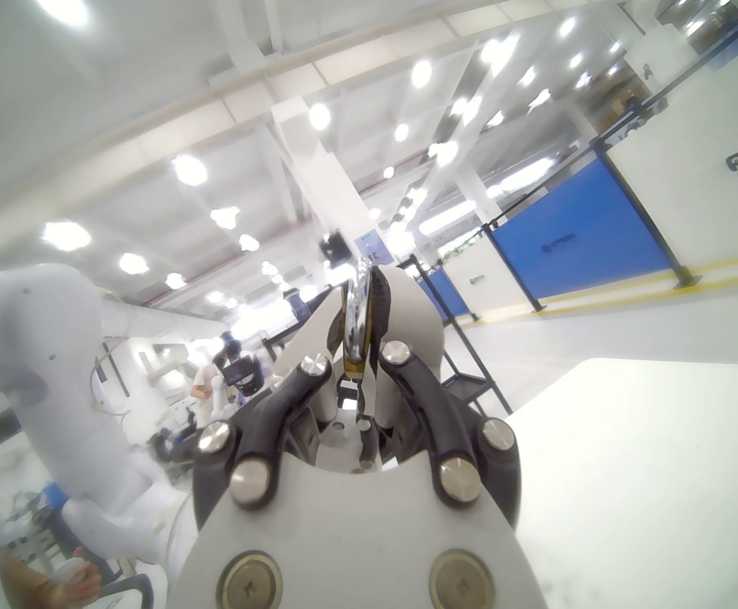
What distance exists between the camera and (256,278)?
638.8 centimetres

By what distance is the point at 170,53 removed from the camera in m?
2.659

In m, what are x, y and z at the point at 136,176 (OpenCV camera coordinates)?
(-2.565, -1.272, 2.965)

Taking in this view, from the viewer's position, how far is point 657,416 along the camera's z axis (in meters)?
0.358

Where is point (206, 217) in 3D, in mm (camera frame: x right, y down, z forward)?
(-2601, -1198, 4448)

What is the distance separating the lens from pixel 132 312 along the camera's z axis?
493.2 cm

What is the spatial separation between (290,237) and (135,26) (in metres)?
4.055

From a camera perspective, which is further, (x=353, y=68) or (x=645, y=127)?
(x=353, y=68)

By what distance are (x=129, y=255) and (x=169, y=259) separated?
68.0 cm

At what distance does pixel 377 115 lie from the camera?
169.89 inches

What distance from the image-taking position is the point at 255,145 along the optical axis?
3762mm

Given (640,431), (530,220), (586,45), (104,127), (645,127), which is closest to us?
(640,431)

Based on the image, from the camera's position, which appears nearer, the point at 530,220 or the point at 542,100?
the point at 530,220

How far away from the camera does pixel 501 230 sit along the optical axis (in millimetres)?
2904

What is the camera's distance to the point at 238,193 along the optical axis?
4374 mm

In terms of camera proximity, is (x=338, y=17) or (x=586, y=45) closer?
(x=338, y=17)

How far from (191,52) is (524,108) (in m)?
5.986

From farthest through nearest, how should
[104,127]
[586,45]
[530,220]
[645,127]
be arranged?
1. [586,45]
2. [104,127]
3. [530,220]
4. [645,127]

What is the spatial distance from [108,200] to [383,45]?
400.4 cm

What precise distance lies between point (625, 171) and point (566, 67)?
205.65 inches

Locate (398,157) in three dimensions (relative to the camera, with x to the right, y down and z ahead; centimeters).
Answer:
(64.3, -267.5, 554.6)

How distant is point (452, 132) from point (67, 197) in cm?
603.4

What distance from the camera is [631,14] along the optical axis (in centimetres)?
404.2
